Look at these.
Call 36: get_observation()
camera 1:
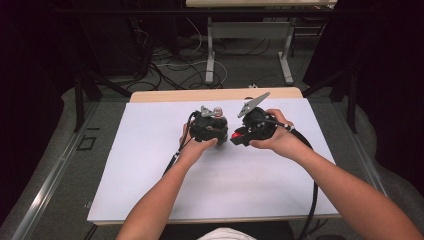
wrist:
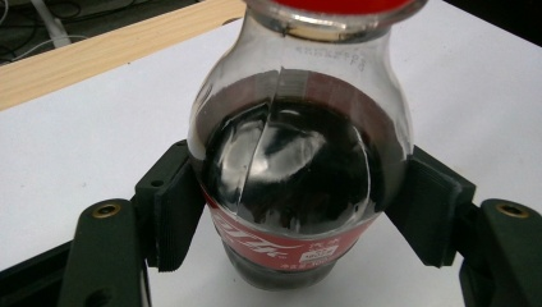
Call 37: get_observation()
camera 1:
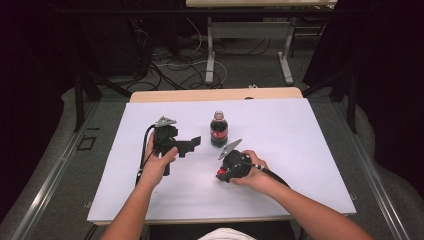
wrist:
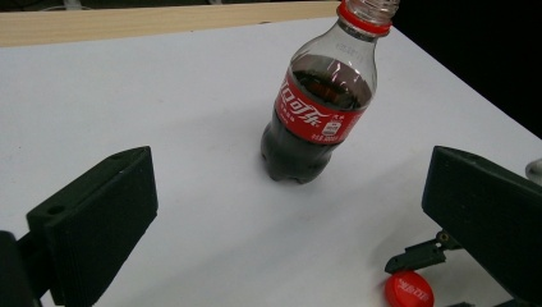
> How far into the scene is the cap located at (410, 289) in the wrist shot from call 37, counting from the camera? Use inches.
Roughly 7.6 inches
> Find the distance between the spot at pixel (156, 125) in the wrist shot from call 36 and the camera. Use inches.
Roughly 8.9 inches
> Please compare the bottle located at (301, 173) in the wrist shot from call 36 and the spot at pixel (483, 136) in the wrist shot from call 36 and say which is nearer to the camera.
The bottle located at (301, 173) in the wrist shot from call 36
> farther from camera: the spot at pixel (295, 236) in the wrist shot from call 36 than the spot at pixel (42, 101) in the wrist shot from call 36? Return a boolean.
False
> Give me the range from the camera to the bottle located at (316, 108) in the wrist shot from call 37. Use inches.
Roughly 6.9 inches
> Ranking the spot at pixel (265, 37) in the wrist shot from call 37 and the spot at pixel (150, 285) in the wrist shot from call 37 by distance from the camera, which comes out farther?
The spot at pixel (265, 37) in the wrist shot from call 37
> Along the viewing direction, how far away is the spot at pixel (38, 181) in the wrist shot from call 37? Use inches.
Roughly 7.6 inches
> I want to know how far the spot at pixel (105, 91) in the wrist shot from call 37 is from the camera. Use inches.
Roughly 10.1 inches
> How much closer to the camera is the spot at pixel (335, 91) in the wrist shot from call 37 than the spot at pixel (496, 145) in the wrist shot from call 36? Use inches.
2.6 inches
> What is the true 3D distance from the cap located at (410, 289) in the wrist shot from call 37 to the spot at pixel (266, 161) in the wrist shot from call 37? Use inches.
Roughly 5.6 inches
